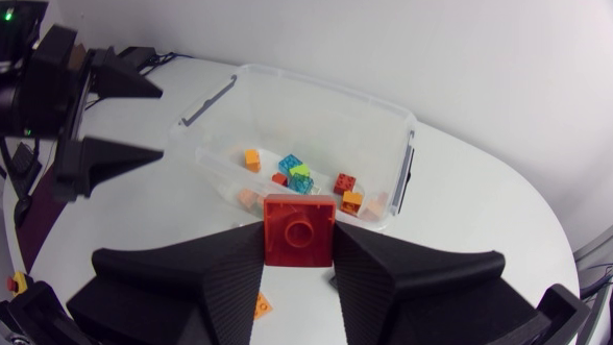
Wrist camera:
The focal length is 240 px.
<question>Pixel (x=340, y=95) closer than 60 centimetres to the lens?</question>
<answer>Yes</answer>
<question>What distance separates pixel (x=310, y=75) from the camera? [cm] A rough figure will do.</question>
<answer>About 61 centimetres</answer>
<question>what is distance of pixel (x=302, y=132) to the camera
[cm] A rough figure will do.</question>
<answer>About 39 centimetres</answer>
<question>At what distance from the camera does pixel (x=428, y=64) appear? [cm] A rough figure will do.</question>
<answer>About 44 centimetres</answer>
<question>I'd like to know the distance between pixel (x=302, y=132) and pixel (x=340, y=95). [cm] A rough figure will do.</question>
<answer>About 10 centimetres</answer>
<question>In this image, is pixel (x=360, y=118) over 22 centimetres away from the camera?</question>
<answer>Yes</answer>
